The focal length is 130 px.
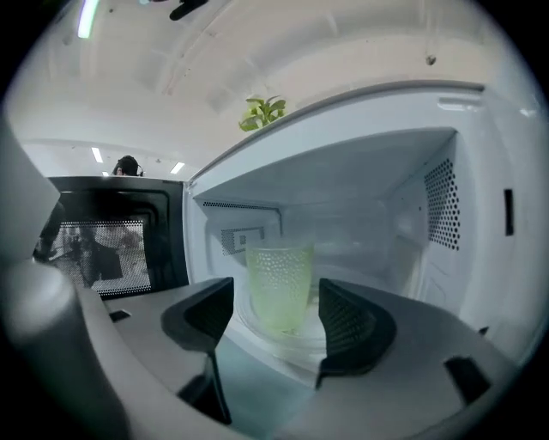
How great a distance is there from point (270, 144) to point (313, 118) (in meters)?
0.037

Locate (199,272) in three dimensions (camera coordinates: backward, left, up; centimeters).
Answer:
(-18.6, 12.6, -9.2)

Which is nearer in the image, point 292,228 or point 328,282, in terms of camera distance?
point 328,282

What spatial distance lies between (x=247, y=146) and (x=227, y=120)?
369.8 cm

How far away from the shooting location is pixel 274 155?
0.303 ft

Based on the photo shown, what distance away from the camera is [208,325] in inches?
2.03

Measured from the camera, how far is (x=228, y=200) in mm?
248

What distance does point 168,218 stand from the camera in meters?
0.163

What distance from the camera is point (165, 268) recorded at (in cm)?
15.4

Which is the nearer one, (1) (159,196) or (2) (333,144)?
(2) (333,144)

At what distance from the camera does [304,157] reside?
8.5cm

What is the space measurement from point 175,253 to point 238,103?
11.168 ft

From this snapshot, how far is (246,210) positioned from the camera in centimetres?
29.4

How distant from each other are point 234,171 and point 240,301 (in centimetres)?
19.9

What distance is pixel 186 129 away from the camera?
6.723ft

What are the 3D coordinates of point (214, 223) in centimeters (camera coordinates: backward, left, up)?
(-22.3, 11.1, -1.3)

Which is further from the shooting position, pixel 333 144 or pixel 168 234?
pixel 168 234

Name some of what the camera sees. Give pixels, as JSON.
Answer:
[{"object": "cup", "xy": [279, 288]}, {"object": "white microwave", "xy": [480, 216]}, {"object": "turntable", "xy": [287, 348]}]
